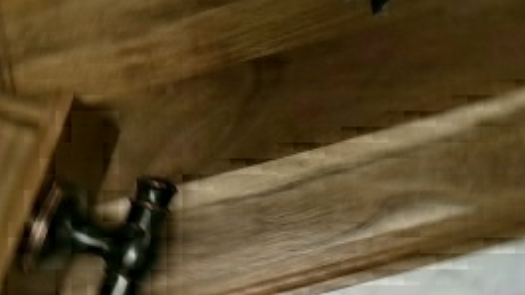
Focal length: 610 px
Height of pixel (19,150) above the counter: 2.6 centimeters
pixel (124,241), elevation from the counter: 8.0 centimeters
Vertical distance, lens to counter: 41.4 centimeters
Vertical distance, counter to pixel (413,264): 0.0 centimeters
